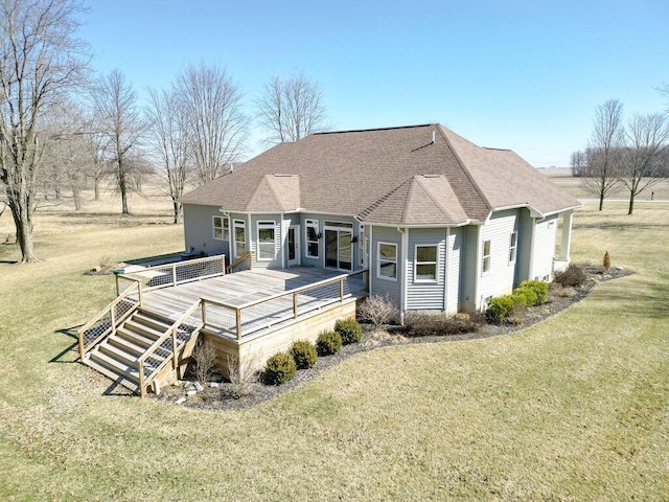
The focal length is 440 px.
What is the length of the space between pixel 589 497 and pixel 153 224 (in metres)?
43.6

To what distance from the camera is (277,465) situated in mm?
7855

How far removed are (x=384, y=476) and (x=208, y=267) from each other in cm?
1249

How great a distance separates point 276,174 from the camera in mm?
21891

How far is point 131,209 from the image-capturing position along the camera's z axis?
184 feet

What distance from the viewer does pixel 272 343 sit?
11.9m

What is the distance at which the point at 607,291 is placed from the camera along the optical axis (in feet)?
62.1

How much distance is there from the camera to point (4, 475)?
7578 millimetres

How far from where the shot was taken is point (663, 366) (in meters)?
11.6

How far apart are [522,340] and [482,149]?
10992 millimetres

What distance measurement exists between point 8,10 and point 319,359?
2456cm

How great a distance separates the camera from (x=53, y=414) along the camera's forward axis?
31.6ft

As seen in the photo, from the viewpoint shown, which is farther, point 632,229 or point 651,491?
point 632,229

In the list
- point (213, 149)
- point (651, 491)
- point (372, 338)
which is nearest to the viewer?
point (651, 491)

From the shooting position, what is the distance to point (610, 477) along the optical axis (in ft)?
24.3

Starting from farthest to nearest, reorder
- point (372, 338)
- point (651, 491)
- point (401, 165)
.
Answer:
point (401, 165) → point (372, 338) → point (651, 491)

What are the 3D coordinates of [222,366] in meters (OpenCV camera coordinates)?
(-2.97, 3.05, 11.55)

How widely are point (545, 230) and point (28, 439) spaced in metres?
18.6

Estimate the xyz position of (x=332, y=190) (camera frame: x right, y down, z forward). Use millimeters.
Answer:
(-68, -2607, 18953)

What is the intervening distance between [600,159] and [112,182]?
54574mm

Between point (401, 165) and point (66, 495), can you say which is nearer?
point (66, 495)

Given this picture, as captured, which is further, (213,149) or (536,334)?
(213,149)

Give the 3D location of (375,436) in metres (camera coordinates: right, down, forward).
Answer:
(0.82, 3.71, 8.73)
